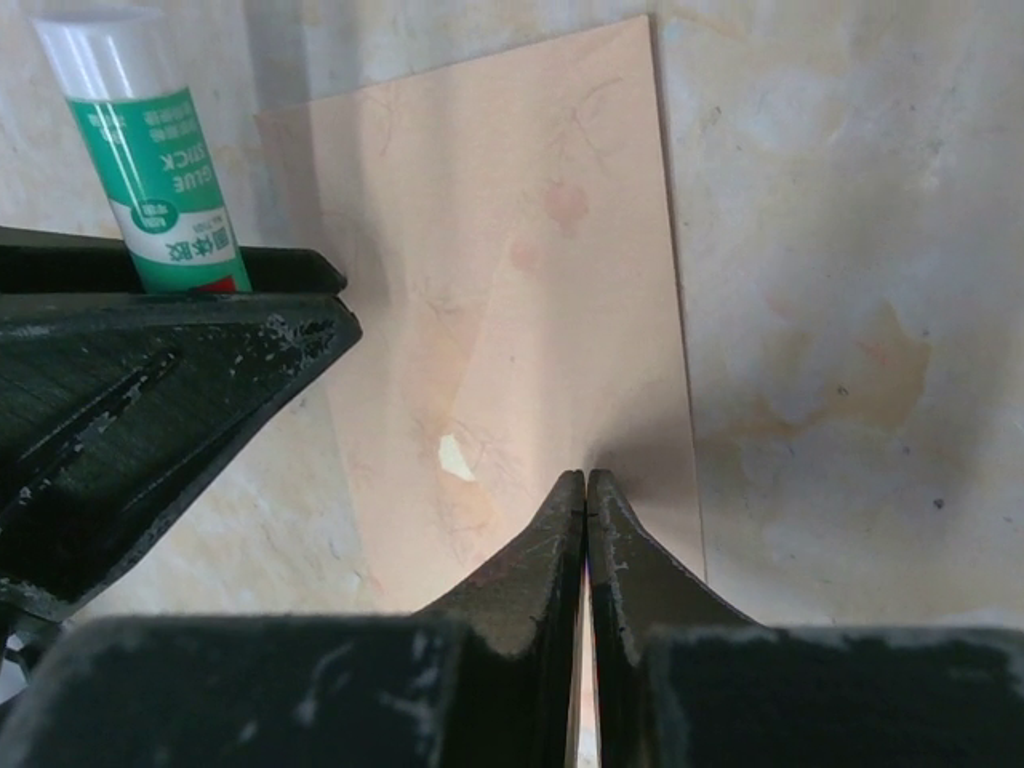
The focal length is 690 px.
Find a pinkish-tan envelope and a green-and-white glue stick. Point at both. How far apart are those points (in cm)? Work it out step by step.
Pinkish-tan envelope: pixel (472, 188), depth ≈ 14.2 cm
Green-and-white glue stick: pixel (109, 55), depth ≈ 11.3 cm
Offset across the image ≈ 5.6 cm
Depth offset = 14.2 − 11.3 = 2.9 cm
Straight-line distance = √(offset across the image² + depth offset²) = √(5.6² + 2.9²) = 6.3 cm
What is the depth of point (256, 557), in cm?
25.9
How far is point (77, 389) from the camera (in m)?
0.13
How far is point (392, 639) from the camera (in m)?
0.03
